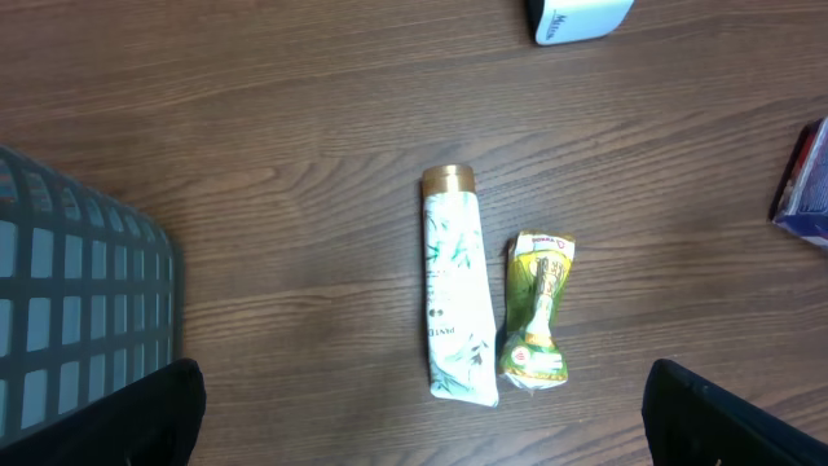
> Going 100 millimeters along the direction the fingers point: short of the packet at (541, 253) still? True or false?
true
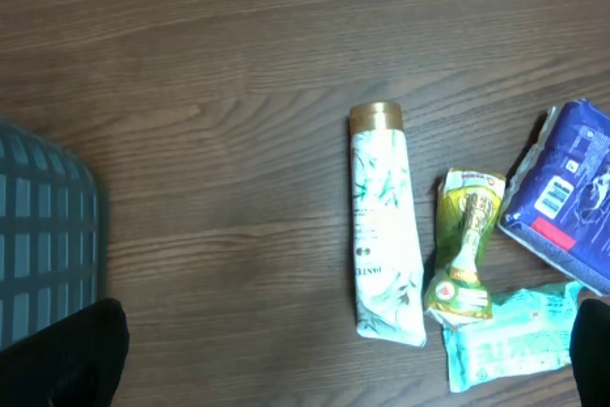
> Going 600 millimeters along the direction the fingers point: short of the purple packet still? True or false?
false
